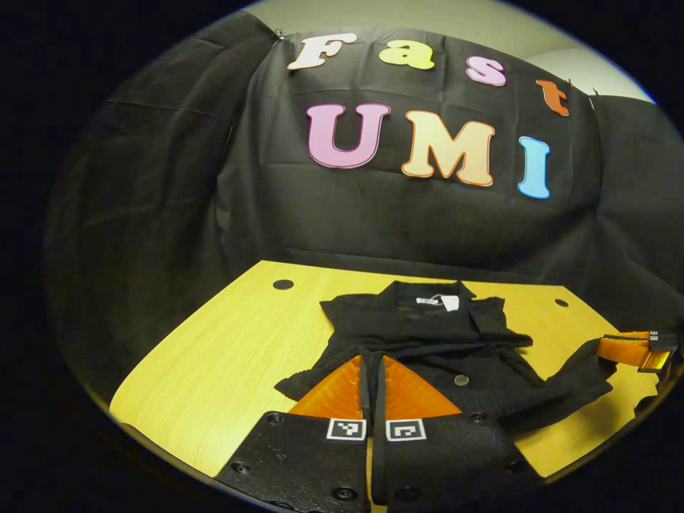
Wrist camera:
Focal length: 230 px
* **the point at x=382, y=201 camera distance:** 730 mm
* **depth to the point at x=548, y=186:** 562 mm
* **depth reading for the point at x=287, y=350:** 330 mm
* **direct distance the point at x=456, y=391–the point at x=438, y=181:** 687 mm
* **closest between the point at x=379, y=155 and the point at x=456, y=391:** the point at x=456, y=391
